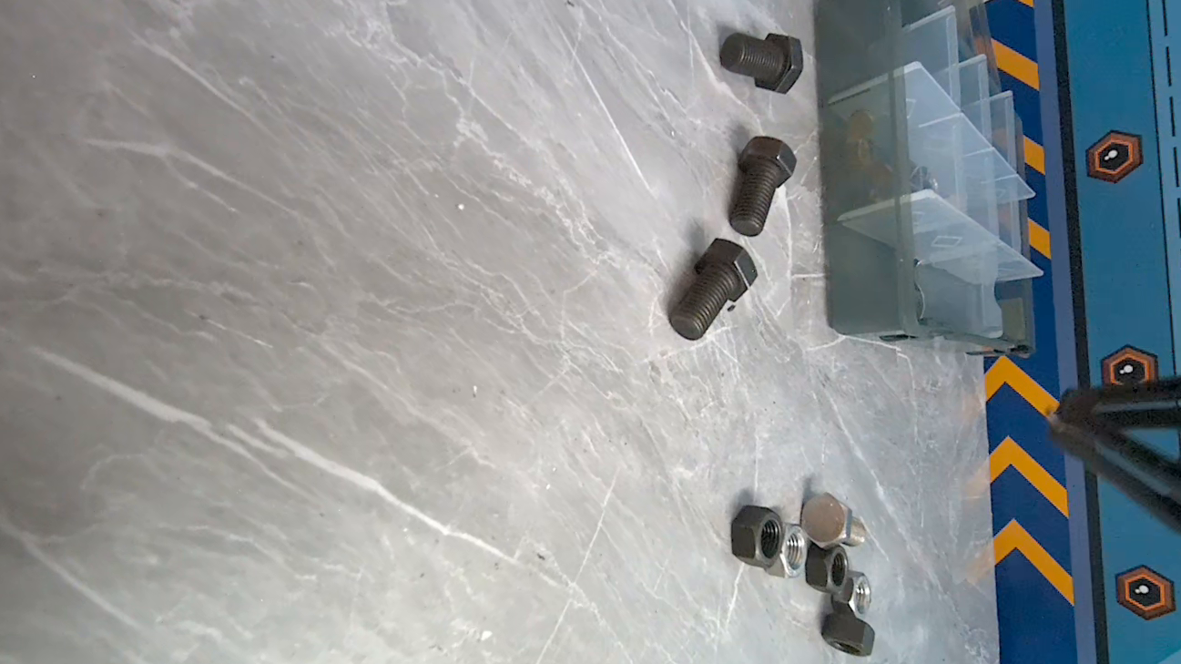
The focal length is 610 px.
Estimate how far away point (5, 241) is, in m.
0.116
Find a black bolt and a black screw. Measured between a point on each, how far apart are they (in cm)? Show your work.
Black bolt: at (723, 280), depth ≈ 25.5 cm
Black screw: at (771, 61), depth ≈ 29.6 cm
Difference in the image plane ≈ 11.0 cm
Depth difference = 29.6 - 25.5 = 4.1 cm
Distance = √(difference in the image plane² + depth difference²) = √(11.0² + 4.1²) = 11.7 cm
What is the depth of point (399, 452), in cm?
17.0
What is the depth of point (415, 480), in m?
0.173
